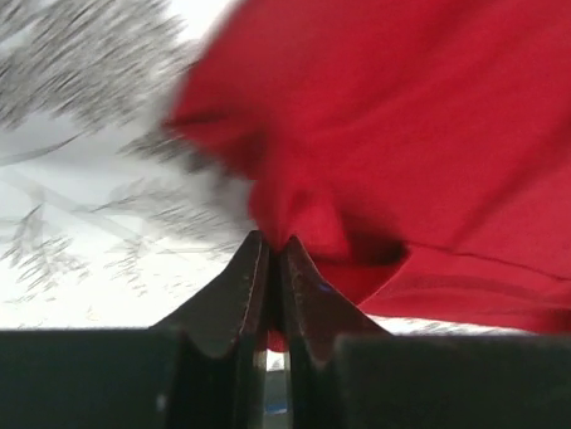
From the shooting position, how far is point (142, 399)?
36 mm

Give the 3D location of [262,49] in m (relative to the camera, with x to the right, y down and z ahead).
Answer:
(-0.006, -0.044, 0.128)

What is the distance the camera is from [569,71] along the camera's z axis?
18.4cm

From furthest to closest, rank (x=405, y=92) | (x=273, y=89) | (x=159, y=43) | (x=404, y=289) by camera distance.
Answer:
(x=404, y=289), (x=405, y=92), (x=273, y=89), (x=159, y=43)

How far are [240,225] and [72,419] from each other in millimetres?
155

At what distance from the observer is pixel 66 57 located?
0.364ft

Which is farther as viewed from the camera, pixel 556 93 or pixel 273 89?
pixel 556 93

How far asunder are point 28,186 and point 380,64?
10.7cm

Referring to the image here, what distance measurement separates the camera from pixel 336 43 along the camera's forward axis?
0.439 feet

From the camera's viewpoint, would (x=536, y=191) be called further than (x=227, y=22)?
Yes

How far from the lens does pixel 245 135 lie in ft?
0.491

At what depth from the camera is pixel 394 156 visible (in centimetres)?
18.7

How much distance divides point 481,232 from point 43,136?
0.725 ft

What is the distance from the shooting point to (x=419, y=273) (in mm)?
277

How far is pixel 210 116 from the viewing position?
0.140 meters

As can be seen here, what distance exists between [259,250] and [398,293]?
0.605 ft

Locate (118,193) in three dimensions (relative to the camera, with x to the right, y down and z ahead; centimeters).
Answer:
(-5.1, -0.7, 15.0)

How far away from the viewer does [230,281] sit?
0.104 m

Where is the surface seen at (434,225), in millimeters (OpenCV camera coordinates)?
(73, 5, 243)

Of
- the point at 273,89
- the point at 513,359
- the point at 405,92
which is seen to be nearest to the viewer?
the point at 513,359

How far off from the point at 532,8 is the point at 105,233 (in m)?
0.155

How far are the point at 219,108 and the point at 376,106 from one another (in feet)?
0.175

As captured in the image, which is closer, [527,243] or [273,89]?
[273,89]
